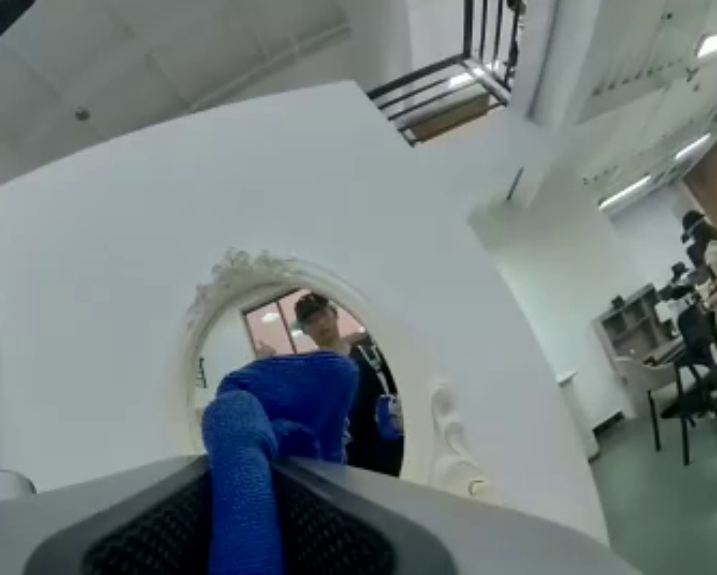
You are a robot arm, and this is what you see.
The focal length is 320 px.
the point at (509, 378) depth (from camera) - 60.7cm.
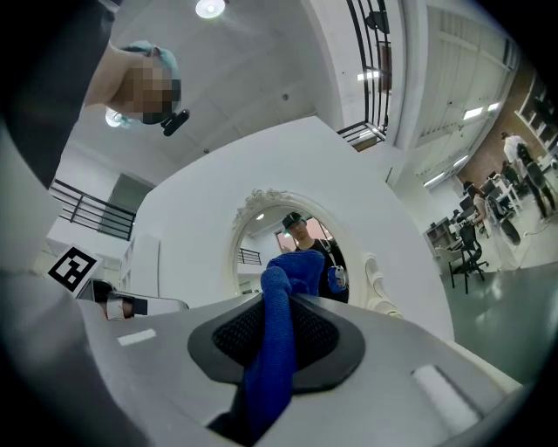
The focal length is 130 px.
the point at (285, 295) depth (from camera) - 9.4cm.
